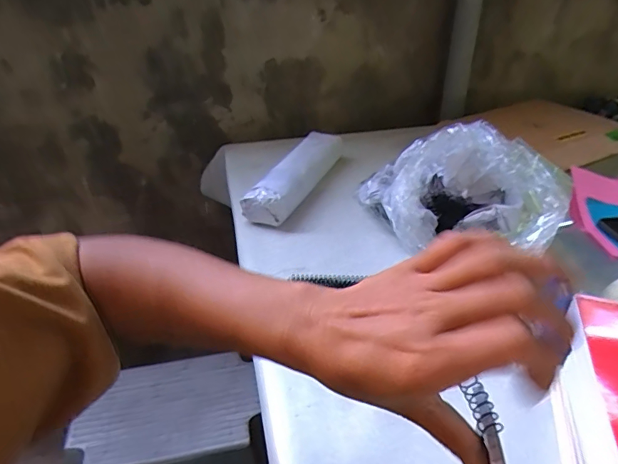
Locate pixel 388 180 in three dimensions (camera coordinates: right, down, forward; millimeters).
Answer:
(121, -78, 672)

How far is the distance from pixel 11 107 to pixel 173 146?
338mm

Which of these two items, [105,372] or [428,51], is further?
[428,51]

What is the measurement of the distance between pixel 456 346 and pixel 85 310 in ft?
0.728

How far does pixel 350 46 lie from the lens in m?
1.051

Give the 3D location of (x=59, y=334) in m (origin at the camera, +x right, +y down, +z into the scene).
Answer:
(-0.144, 0.059, 0.254)

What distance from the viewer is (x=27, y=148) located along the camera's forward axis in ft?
3.341

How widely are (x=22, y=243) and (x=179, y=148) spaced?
0.768 meters

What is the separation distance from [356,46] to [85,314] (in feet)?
3.134

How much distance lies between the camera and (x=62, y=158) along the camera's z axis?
1054mm

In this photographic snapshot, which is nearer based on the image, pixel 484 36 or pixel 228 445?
pixel 228 445

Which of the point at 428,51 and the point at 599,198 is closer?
the point at 599,198

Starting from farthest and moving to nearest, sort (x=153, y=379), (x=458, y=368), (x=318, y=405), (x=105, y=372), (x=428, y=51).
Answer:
1. (x=428, y=51)
2. (x=153, y=379)
3. (x=318, y=405)
4. (x=105, y=372)
5. (x=458, y=368)

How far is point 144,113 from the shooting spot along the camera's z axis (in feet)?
3.265

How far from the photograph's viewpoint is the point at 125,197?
114.6cm

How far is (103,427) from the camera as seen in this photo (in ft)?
2.841

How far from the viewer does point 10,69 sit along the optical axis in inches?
33.59

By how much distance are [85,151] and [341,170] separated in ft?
2.057

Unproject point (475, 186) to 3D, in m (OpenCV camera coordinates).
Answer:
(0.235, -0.064, 0.619)

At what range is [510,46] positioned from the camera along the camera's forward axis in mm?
1128

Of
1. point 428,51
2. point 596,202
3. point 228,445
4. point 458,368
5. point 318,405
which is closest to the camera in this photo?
point 458,368

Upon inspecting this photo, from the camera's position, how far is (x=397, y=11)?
0.995 m

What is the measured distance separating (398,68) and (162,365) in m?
0.911
